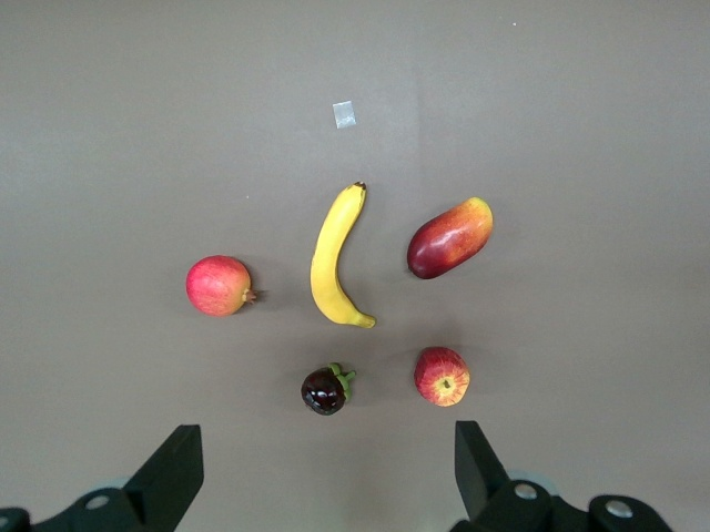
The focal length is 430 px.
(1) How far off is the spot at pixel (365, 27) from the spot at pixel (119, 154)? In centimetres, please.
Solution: Roughly 35.3 centimetres.
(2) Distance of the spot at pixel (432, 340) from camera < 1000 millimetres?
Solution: Yes.
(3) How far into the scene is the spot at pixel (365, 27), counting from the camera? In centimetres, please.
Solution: Roughly 51.4 centimetres.
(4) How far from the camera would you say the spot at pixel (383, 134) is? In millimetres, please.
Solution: Roughly 537 millimetres.
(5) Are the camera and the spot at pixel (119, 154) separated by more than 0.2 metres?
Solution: Yes.
